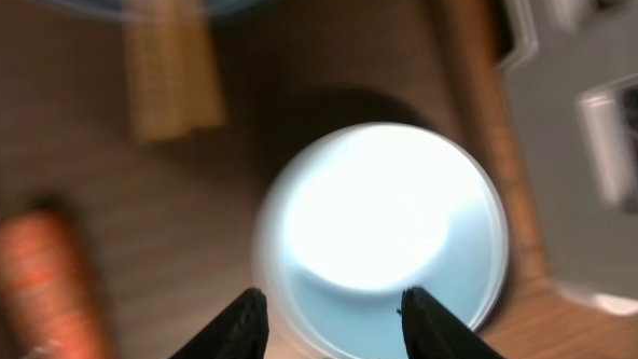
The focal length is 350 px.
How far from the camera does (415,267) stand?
21.7 centimetres

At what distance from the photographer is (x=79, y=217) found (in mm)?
199

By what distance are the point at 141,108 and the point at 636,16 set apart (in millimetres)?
247

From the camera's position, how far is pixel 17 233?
6.95 inches

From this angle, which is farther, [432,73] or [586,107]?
[432,73]

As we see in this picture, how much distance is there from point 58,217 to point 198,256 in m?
0.076

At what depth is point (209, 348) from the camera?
2.44 inches

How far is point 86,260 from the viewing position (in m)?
0.199

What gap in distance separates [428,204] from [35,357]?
0.785 ft

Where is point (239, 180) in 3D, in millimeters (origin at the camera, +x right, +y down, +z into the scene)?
(-47, 1, 209)

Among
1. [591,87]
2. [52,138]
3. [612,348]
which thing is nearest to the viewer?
[591,87]

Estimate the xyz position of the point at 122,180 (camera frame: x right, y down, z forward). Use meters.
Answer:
(-0.112, 0.001, 0.202)

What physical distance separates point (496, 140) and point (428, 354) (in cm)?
19.3

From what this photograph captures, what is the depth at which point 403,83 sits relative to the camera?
222 millimetres

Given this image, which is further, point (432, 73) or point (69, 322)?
point (432, 73)

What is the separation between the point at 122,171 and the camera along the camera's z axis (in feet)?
0.664

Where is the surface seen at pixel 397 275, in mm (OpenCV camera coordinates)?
(49, 60, 216)

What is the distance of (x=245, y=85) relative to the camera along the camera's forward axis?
211 millimetres

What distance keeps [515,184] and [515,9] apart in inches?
4.32

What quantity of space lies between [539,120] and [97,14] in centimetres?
26.6

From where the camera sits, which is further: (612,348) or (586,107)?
(612,348)

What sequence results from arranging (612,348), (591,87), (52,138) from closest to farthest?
(591,87) → (52,138) → (612,348)

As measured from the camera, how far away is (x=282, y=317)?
21.0 centimetres
